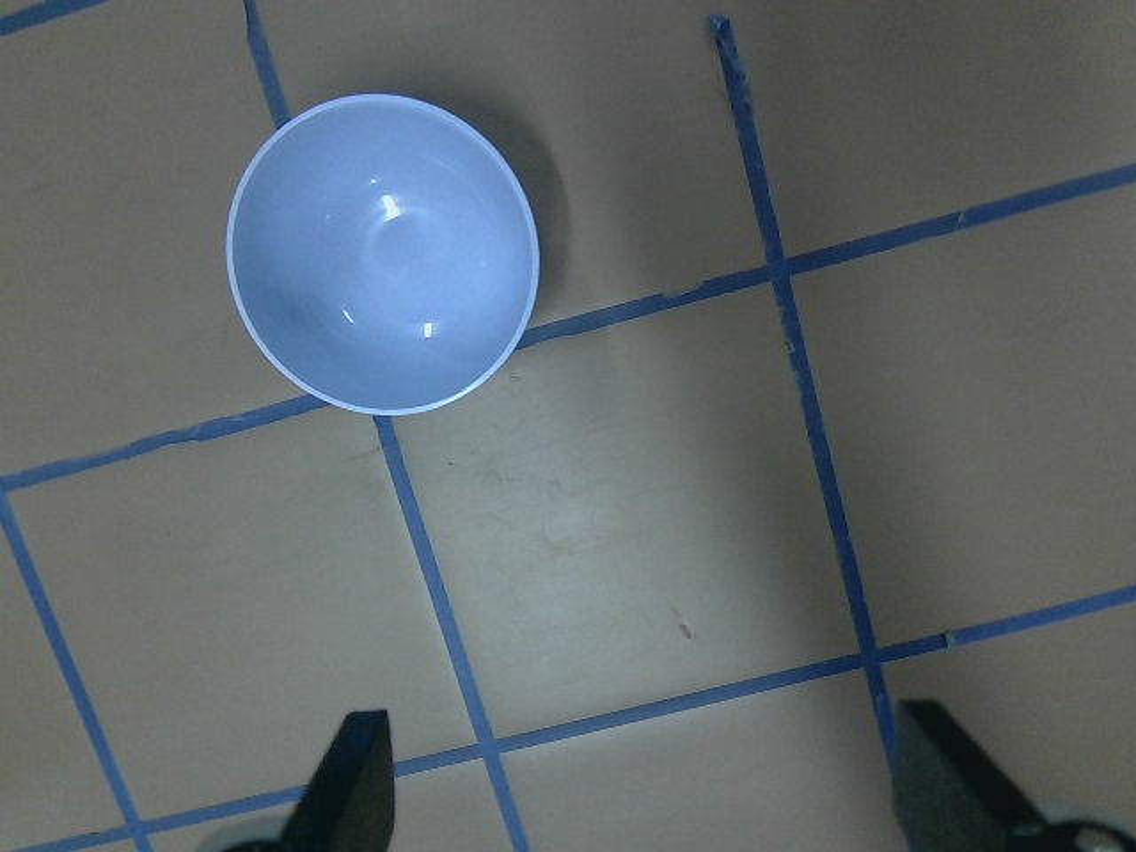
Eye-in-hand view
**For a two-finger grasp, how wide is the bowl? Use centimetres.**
15 cm

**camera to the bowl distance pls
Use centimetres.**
45 cm

